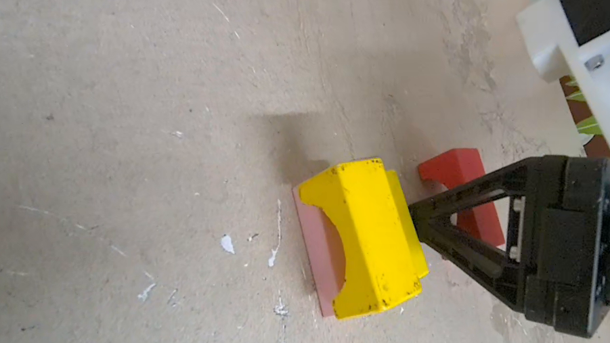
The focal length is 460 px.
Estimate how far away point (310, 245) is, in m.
0.21
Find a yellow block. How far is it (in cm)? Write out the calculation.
Location: (356, 192)
Edge pixels: (343, 164), (387, 309)
Size in the image = sqrt((387 - 343)^2 + (309 - 164)^2) = 152 px
Real size ≈ 5.7 cm
Depth = focal length * real size / size in the image = 460 * 5.7 / 152 = 17.2 cm
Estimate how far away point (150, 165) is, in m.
0.18
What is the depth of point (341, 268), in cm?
19.6
